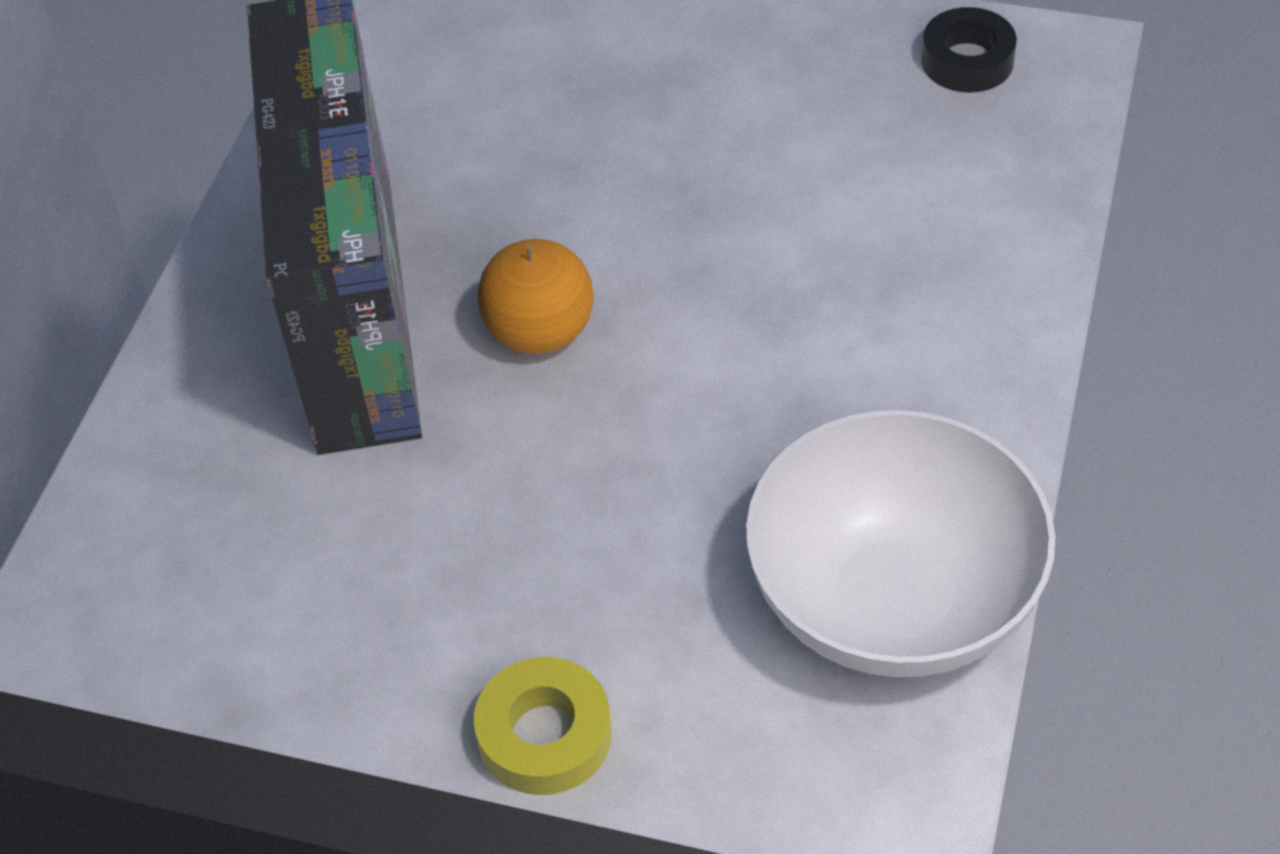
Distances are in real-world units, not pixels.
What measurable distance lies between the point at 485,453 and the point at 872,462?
0.688 ft

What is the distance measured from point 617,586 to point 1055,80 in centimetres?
45.1

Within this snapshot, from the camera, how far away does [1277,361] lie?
2.002 m

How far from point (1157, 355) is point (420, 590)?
1152mm

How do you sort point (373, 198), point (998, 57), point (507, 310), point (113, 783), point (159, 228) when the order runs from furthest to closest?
point (159, 228)
point (998, 57)
point (507, 310)
point (373, 198)
point (113, 783)

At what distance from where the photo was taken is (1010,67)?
1262 millimetres

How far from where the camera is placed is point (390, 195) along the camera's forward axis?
1213mm

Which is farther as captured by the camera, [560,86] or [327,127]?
[560,86]

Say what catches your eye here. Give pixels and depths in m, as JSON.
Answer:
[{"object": "box", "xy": [330, 225], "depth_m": 1.019}]

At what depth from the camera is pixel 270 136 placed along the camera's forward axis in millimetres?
1060

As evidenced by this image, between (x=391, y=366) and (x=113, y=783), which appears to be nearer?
(x=113, y=783)

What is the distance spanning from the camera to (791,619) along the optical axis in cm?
96.9

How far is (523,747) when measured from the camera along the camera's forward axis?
38.42 inches

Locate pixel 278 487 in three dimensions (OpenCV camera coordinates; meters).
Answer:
(-0.194, 0.032, 1.102)

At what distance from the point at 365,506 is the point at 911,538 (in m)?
0.288

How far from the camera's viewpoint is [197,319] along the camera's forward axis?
1179 mm

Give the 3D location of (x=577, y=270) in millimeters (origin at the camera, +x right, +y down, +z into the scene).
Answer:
(-34, -85, 1120)

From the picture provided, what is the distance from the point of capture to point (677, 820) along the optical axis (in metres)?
0.969
